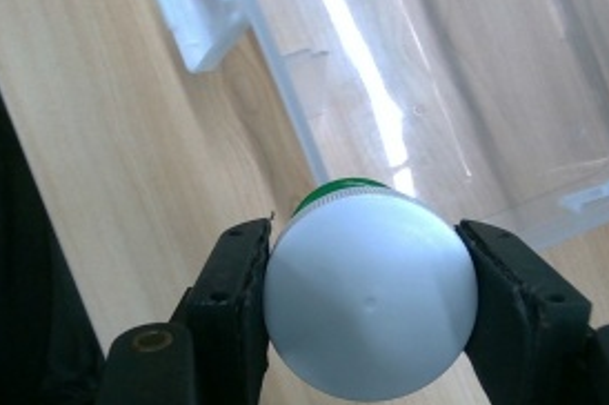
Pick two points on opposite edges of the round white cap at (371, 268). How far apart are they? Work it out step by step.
Actual span ≈ 3.9 cm
Edges: (371, 188), (371, 399)
Span in the image = 399 − 188 = 211 px
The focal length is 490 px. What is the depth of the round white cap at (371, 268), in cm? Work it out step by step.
Depth = focal length × actual span ÷ span in the image = 490 × 3.9 ÷ 211 = 9.1 cm
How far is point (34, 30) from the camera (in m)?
0.277
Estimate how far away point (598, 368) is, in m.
0.065
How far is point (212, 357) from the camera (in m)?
0.074
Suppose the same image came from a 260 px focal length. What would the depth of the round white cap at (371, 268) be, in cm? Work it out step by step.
Depth = focal length × actual span ÷ span in the image = 260 × 3.9 ÷ 211 = 4.8 cm
